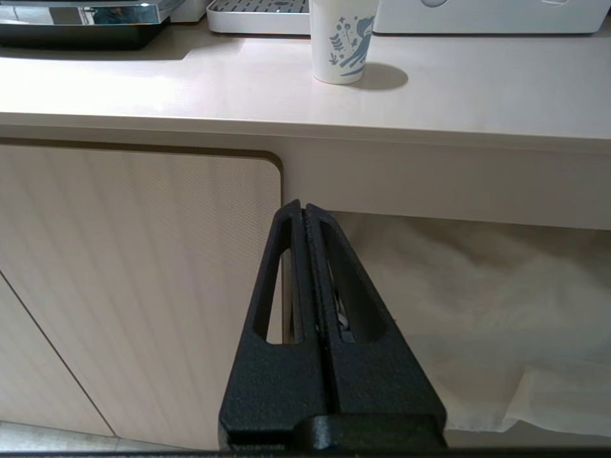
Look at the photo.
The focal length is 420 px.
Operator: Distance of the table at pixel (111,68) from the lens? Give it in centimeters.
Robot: The camera is 47.1 cm from the table at pixel (111,68).
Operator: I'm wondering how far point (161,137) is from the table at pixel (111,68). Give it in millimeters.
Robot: approx 146 mm
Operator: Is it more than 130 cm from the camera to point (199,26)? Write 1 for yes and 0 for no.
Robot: 0
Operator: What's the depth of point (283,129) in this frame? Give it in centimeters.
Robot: It's roughly 38.8 cm from the lens.
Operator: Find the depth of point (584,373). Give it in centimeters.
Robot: That's 70.9 cm.
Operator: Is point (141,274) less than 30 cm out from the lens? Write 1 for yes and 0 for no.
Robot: 0
